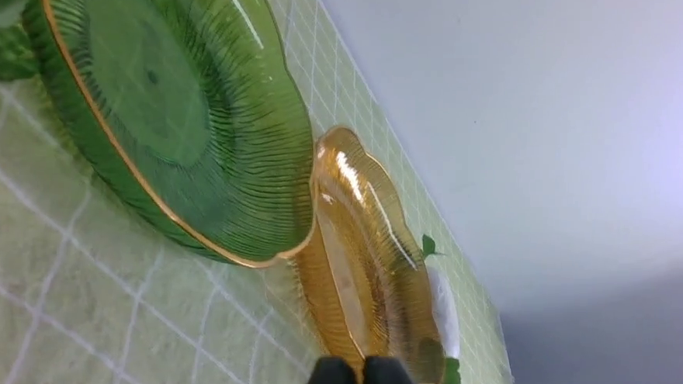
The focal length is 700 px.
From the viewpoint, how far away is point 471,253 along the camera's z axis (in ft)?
3.689

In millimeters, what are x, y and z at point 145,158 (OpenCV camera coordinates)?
(-99, -17, 356)

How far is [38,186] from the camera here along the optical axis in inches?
11.13

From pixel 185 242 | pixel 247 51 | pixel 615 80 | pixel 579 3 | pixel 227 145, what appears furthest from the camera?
pixel 615 80

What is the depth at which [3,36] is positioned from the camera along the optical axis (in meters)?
0.259

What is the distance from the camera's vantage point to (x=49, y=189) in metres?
0.288

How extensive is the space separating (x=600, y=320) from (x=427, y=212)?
1.493ft

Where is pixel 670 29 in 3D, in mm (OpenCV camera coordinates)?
(381, -188, 826)

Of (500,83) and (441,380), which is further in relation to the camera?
(500,83)

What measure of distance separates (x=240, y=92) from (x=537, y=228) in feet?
2.365

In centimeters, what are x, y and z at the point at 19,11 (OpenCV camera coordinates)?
(-11.4, -6.4, 25.4)

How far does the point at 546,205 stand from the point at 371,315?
1.697ft

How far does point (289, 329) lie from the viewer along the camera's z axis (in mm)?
448

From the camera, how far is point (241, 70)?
0.473m

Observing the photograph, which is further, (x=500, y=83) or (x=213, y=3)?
(x=500, y=83)

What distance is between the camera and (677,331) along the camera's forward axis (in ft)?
4.127

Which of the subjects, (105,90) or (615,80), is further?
(615,80)

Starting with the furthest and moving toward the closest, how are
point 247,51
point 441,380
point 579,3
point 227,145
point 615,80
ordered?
point 615,80
point 579,3
point 441,380
point 247,51
point 227,145

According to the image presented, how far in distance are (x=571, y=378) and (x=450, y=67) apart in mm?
788

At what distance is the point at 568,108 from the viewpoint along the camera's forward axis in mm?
912

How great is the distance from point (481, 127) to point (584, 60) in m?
0.151

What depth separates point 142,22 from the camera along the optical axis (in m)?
0.397
